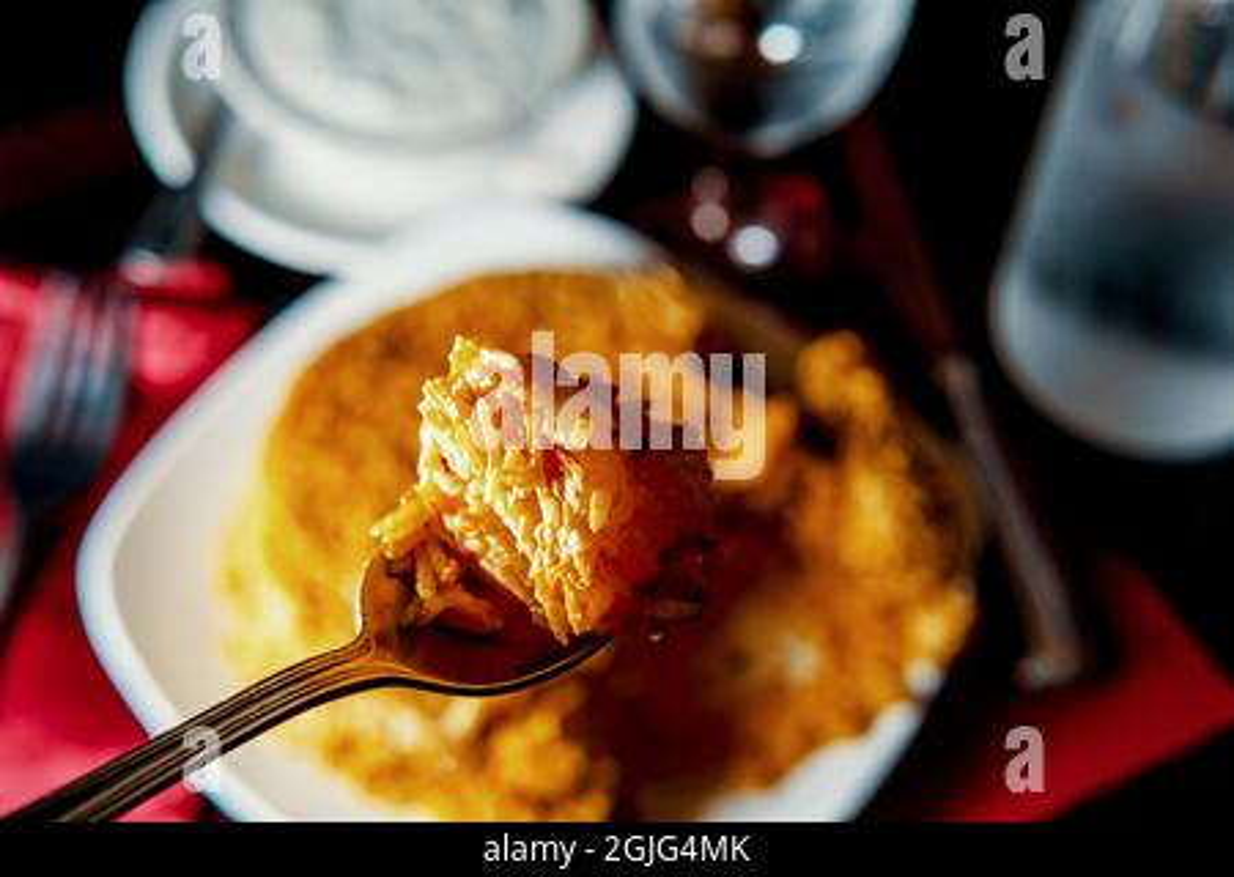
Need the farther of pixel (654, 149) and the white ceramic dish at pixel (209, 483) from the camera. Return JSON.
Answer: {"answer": "pixel (654, 149)"}
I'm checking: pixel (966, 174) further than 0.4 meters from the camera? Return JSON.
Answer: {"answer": true}
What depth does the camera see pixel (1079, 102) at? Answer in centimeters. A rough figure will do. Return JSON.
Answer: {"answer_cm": 83}
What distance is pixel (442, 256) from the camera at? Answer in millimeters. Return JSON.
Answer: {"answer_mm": 781}
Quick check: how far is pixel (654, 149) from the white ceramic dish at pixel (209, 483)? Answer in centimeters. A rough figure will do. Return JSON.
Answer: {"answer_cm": 23}
